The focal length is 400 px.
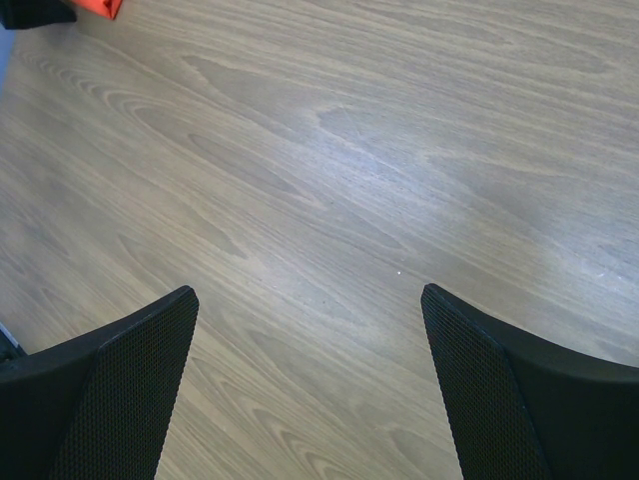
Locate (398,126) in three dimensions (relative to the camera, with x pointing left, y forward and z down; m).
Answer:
(-0.062, 0.314, -0.093)

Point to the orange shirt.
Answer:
(101,9)

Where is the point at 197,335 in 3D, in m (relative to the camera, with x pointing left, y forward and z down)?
(0.129, 0.410, 0.096)

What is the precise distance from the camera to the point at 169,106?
42.3cm

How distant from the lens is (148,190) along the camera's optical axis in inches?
17.26

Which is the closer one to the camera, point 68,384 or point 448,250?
point 68,384

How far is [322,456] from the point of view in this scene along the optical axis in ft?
1.132

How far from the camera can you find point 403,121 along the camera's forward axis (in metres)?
0.312

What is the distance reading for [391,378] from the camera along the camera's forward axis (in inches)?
12.50

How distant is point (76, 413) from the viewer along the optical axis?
0.256 feet

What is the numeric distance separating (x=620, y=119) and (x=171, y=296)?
0.938 feet

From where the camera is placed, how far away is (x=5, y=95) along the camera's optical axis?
22.26 inches

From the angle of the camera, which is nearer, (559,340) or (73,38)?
(559,340)

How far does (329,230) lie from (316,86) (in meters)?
0.127

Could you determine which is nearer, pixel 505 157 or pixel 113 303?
pixel 505 157

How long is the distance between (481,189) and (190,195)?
0.283m

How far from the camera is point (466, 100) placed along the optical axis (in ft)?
0.955

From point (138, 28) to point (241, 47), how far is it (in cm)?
15.4
